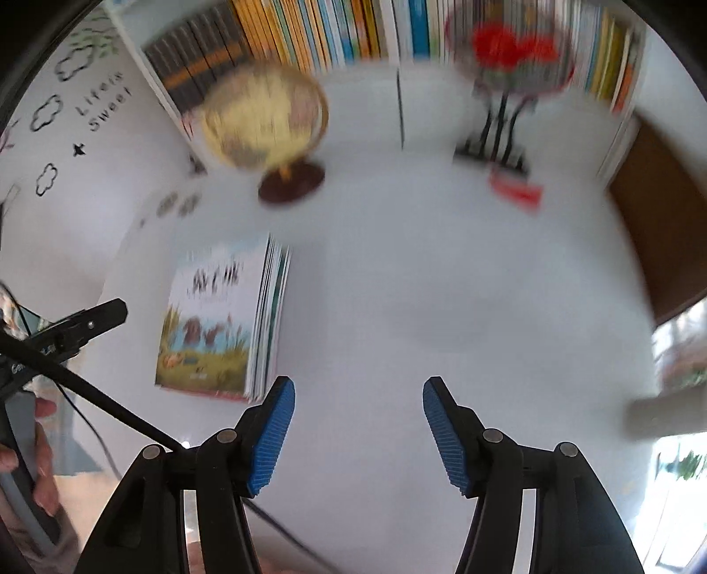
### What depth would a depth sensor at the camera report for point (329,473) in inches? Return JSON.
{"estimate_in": 11.6}

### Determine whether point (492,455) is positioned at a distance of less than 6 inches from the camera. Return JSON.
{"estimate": true}

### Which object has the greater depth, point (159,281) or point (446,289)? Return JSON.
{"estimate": "point (159,281)"}

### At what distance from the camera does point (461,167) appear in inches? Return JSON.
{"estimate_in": 17.6}

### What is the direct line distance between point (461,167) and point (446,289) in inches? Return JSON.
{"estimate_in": 10.9}

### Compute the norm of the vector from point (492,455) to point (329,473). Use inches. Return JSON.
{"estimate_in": 11.3}

